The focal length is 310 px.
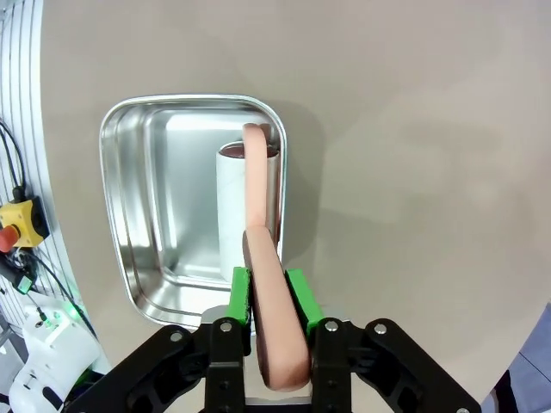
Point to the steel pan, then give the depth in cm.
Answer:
(142,216), 25.5 cm

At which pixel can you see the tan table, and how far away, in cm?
(413, 155), 23.2 cm

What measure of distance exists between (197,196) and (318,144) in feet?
0.36

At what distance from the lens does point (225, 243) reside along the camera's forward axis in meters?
0.23

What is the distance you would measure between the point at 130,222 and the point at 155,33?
15.6 centimetres

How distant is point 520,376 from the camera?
4.331 feet

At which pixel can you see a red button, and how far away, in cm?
(8, 240), 37.8 cm

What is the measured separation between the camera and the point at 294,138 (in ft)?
0.77

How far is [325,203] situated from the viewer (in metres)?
0.26

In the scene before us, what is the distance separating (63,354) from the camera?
0.48m

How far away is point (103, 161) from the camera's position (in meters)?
0.19

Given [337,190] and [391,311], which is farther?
[391,311]

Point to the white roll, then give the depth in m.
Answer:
[231,208], 0.212 m

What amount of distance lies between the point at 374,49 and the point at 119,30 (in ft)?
0.68

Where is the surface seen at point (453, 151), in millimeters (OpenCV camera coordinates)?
(146, -50, 227)

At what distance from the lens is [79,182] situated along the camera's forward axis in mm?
265

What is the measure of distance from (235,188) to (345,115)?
0.328ft

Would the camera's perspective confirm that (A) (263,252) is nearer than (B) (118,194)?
Yes

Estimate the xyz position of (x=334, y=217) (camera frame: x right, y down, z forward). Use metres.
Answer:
(0.048, 0.005, 0.259)

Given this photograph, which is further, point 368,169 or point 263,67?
point 368,169

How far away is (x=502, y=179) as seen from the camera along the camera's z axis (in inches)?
9.10
